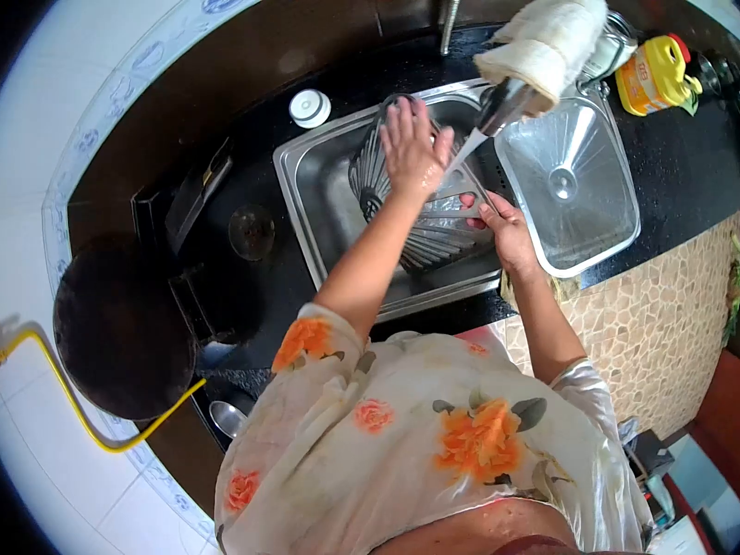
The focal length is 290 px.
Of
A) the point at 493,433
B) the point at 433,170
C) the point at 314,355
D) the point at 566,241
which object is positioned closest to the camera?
the point at 493,433

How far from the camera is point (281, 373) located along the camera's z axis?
26.2 cm

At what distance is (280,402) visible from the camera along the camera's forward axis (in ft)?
0.736

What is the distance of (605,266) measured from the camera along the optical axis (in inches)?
18.30

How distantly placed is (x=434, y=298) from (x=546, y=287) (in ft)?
0.812

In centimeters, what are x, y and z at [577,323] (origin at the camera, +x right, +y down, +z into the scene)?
(105.4, 24.4, 116.0)

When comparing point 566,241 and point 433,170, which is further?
point 566,241

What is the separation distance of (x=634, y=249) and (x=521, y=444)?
1.903 feet

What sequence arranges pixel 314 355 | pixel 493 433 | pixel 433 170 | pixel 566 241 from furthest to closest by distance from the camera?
pixel 566 241 > pixel 433 170 > pixel 314 355 > pixel 493 433

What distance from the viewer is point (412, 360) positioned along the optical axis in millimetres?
297

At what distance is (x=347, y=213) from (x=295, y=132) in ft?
0.824

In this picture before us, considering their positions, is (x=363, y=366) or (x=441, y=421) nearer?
(x=441, y=421)

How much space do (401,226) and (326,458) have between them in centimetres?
29.8

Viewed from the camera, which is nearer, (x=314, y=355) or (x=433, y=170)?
(x=314, y=355)

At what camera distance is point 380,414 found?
0.215 m

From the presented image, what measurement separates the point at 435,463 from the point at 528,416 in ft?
0.334

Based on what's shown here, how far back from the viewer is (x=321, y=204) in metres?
0.678

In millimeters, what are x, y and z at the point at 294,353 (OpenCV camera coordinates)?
(-82, 80, 288)

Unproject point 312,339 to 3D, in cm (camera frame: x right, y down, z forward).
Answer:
(-6.1, 6.6, 29.5)

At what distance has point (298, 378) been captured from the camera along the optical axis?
0.248 meters

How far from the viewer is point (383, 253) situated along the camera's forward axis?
1.218 ft

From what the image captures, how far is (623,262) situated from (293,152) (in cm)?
76.3

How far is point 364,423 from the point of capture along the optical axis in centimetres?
20.6
